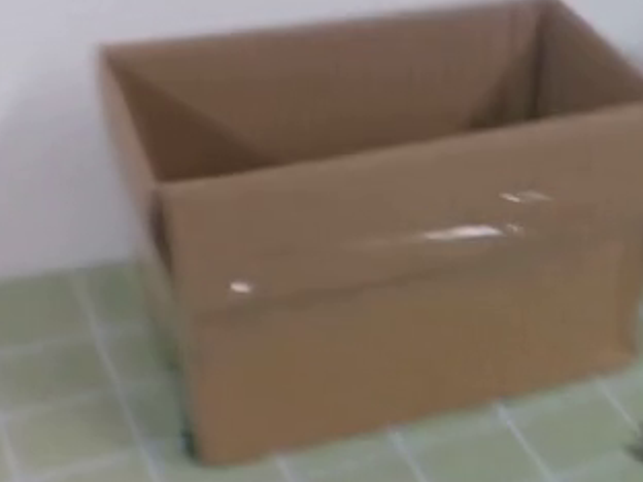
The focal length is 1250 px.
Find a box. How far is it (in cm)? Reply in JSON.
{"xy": [396, 207], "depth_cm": 44.7}
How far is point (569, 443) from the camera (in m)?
0.524
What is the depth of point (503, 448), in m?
0.521
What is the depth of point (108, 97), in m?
0.484
